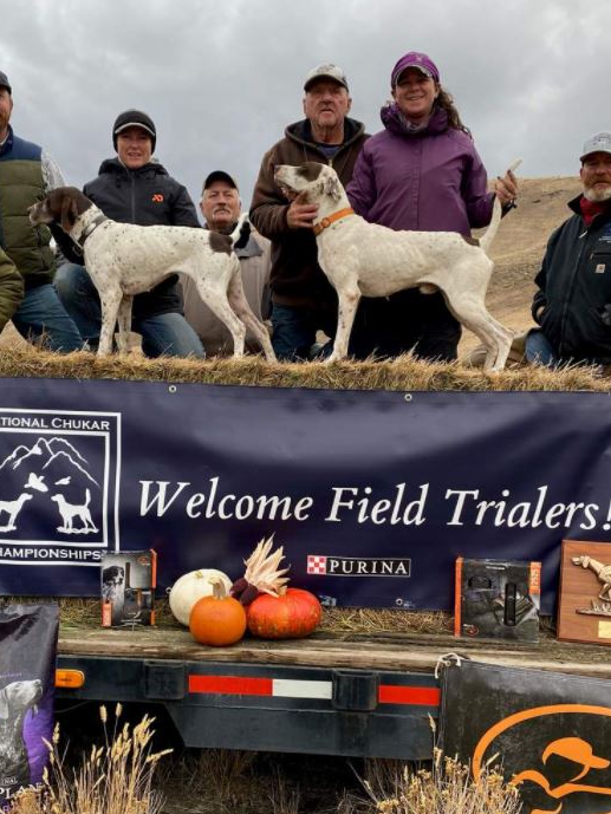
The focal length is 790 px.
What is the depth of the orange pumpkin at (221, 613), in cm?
304.3
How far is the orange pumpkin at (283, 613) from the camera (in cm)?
313.9
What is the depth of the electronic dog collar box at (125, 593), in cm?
332.6
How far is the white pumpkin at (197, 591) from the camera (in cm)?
323.6
